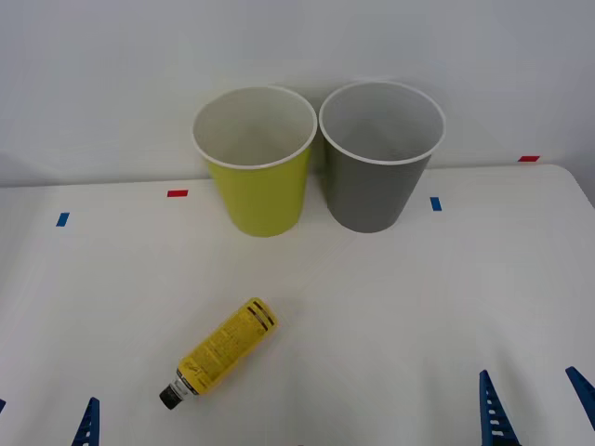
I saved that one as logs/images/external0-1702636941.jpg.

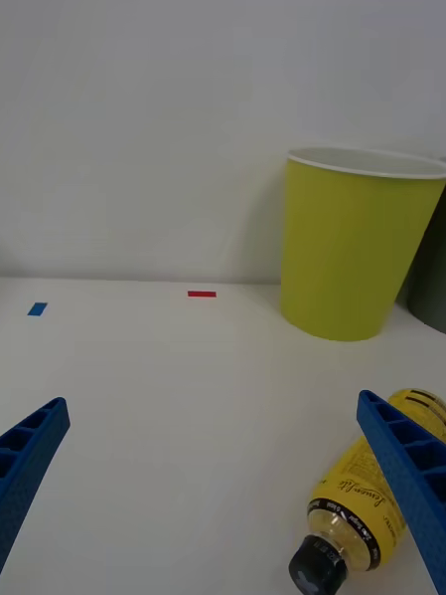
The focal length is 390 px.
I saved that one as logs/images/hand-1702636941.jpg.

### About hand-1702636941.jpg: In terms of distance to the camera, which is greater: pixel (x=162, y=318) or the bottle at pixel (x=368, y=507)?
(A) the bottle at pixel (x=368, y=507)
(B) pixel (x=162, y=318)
B

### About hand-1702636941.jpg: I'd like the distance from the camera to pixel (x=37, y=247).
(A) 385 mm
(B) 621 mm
B

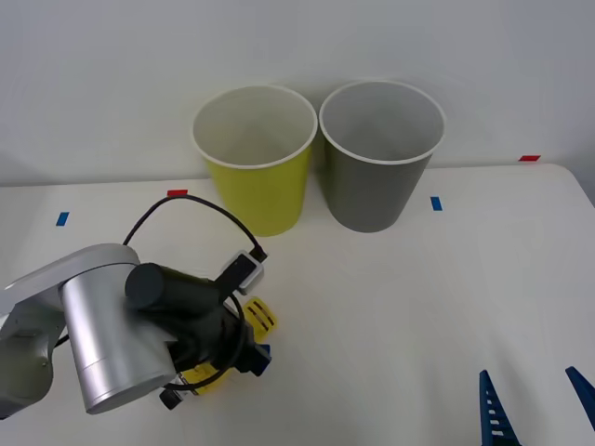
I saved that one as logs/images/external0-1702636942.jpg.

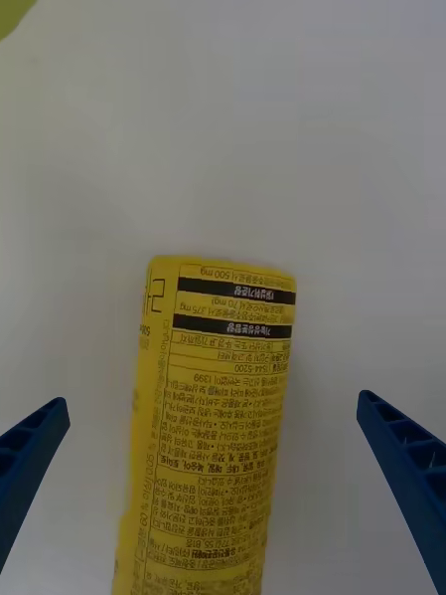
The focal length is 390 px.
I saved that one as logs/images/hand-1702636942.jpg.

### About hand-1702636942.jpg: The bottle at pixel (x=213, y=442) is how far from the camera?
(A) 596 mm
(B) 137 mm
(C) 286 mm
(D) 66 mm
B

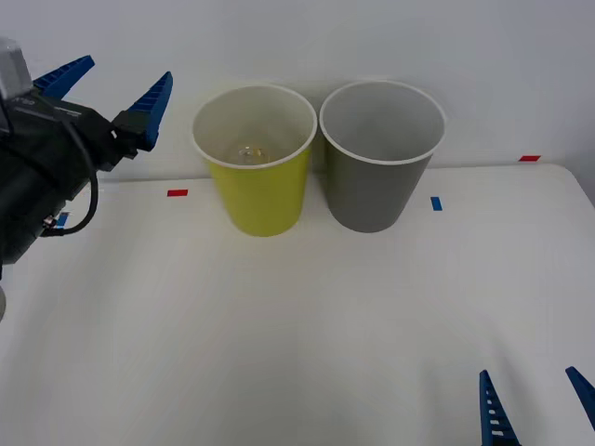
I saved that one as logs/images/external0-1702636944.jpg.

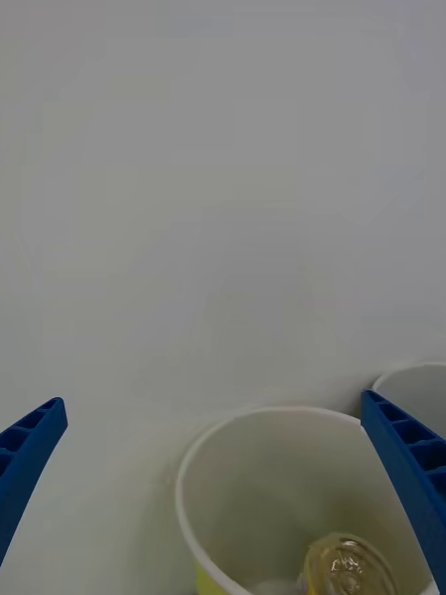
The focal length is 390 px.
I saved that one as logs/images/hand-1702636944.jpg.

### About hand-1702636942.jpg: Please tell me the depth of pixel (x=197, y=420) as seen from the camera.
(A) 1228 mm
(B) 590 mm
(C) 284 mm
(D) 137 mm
D

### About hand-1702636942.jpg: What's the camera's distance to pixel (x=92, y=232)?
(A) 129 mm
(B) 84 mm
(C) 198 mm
C

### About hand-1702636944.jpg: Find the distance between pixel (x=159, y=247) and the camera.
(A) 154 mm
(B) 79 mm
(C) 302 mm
C

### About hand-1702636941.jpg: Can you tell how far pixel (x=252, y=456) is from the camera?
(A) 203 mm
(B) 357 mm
B

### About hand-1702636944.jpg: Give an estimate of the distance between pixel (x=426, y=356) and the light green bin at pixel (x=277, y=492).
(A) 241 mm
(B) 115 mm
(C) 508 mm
A

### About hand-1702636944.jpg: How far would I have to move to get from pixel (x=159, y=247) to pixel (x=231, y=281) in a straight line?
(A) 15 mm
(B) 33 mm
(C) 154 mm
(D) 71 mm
D

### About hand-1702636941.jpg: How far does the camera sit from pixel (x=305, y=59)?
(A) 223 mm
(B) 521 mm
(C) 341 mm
B

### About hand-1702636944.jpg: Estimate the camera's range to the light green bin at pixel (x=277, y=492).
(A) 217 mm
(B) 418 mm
B

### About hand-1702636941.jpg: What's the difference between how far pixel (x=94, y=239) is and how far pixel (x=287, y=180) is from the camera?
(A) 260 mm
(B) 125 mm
B

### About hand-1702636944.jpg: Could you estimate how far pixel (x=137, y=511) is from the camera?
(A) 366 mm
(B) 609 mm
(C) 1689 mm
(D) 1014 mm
A

